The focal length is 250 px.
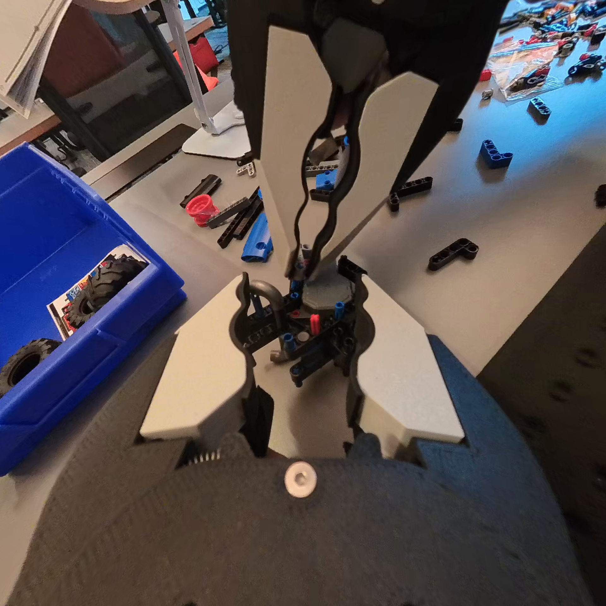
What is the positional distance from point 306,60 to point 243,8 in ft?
0.078

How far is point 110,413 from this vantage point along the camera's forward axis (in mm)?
65

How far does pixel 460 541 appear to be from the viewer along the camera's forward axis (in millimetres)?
42

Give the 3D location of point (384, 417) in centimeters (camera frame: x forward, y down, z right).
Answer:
(6.5, 2.9, 2.1)

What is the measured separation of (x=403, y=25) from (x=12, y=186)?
0.434 metres

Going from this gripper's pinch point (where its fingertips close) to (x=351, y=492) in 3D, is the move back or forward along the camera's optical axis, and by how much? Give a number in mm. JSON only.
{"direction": "back", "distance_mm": 104}

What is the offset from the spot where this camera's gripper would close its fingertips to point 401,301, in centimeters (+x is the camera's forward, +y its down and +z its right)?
(2.5, 1.4, 6.8)

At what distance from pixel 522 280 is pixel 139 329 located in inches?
10.99

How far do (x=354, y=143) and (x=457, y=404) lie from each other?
104 mm

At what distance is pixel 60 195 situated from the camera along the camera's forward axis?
0.328m

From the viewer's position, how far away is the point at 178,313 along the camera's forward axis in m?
0.230

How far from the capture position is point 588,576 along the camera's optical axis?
0.279ft

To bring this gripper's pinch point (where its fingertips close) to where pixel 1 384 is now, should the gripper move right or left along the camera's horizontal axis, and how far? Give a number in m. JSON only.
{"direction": "left", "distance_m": 0.241}

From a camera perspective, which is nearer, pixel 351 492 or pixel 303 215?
pixel 351 492

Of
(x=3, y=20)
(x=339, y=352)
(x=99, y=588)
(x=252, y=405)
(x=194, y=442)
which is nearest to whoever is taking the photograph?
(x=99, y=588)

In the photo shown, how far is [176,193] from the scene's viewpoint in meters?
0.347

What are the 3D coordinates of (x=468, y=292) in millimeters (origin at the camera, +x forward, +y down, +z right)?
(166, -7, 108)

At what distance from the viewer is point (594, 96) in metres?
0.224

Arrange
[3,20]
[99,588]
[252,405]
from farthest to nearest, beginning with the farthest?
[3,20] > [252,405] > [99,588]

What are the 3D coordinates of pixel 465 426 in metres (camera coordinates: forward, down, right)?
(0.062, 0.030, 0.040)

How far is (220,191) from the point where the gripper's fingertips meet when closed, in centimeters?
23.1

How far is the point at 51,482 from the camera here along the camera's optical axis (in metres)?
0.179

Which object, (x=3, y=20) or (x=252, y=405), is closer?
(x=252, y=405)

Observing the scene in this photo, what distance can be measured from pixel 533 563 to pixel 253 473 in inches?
1.96

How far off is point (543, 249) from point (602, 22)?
1.082 feet

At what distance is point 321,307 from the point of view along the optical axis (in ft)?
0.480

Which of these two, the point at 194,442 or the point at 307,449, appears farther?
the point at 307,449
